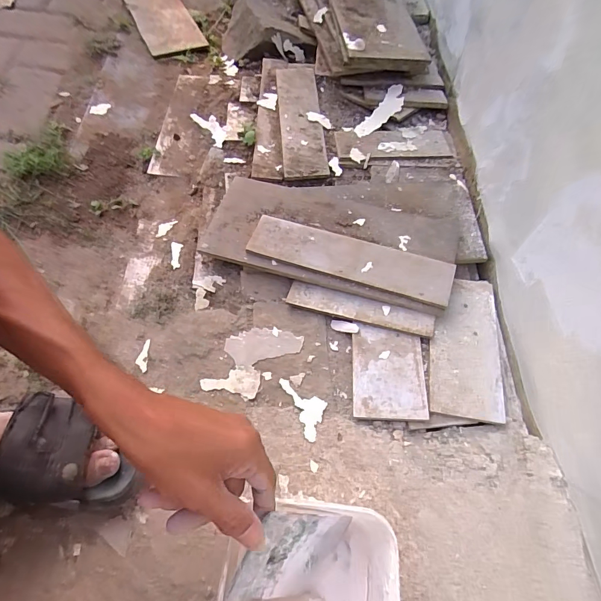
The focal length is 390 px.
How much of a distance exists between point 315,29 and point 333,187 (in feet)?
1.358

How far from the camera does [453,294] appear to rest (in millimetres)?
531

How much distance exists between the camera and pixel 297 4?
855 millimetres

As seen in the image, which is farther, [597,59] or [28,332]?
[597,59]

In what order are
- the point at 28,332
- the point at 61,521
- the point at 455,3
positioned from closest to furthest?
1. the point at 28,332
2. the point at 61,521
3. the point at 455,3

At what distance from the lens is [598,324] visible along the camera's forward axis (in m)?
0.369

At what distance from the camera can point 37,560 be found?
38.1 cm

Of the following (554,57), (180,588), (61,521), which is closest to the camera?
(180,588)

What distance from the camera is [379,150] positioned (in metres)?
0.661

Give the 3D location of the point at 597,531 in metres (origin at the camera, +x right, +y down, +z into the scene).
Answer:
(0.277, 0.215, 0.363)

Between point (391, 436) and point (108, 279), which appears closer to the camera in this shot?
point (391, 436)

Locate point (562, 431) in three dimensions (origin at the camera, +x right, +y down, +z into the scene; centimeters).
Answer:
(27.8, 13.9, 41.4)

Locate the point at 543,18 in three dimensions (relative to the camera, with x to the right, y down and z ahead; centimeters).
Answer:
(30.4, -35.4, 48.8)

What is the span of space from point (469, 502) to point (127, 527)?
1.153ft

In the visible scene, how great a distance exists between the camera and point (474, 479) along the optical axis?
1.378 ft

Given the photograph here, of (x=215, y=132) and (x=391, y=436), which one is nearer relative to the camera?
(x=391, y=436)

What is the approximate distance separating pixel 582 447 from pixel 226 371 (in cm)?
39.6

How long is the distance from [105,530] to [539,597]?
16.79 inches

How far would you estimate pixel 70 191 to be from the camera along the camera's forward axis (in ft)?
2.159

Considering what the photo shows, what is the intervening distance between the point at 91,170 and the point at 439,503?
0.733 metres

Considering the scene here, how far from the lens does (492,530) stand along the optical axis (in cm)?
39.3

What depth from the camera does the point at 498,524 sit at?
0.395m

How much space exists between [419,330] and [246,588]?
333mm
